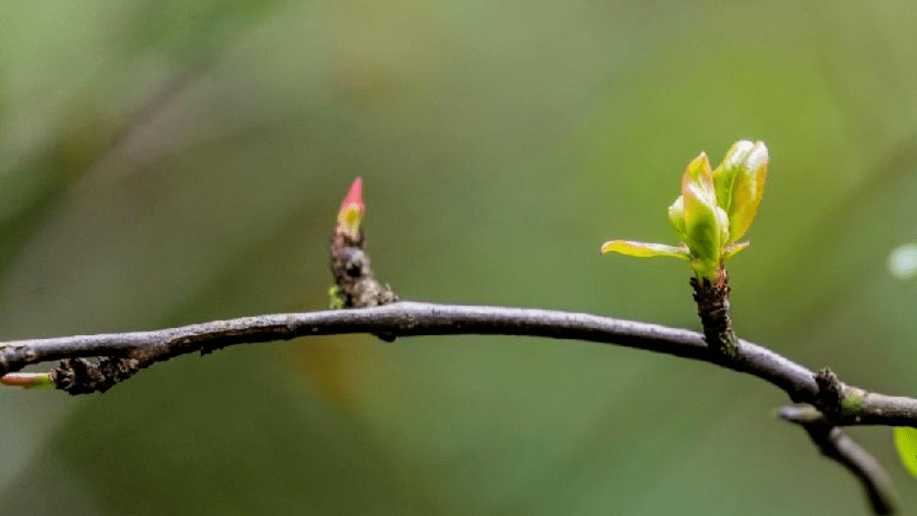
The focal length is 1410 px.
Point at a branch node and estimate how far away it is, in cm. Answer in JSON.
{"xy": [92, 374], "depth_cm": 17.3}
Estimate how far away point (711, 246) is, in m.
0.188
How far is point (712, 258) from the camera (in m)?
0.189
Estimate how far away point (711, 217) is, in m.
0.186
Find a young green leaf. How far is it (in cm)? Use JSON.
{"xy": [741, 184], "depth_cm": 19.1}
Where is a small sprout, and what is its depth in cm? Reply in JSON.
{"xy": [712, 210], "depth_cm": 18.6}
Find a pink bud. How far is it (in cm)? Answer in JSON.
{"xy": [352, 211], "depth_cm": 20.9}
